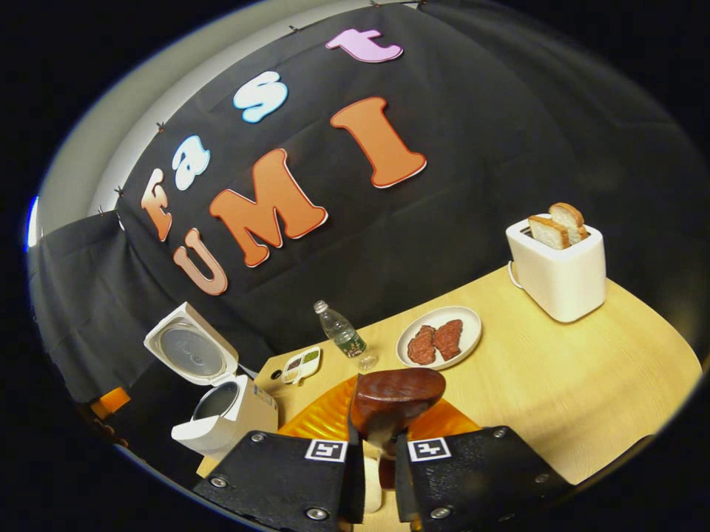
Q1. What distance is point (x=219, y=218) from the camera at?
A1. Close to 72.4 cm.

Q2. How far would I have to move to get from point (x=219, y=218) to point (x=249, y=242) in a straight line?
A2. That's roughly 16.3 cm.

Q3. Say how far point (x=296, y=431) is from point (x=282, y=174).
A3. Looks like 70.8 cm.

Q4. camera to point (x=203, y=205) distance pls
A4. It's 71.1 cm away.

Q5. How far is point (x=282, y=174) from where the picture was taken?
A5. It's roughly 63.6 cm from the lens.

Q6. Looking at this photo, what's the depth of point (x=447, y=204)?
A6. Point (x=447, y=204) sits about 58.5 cm away.

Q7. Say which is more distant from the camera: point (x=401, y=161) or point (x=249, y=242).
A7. Point (x=249, y=242) is further.

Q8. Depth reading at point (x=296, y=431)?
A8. Depth: 7.7 cm.

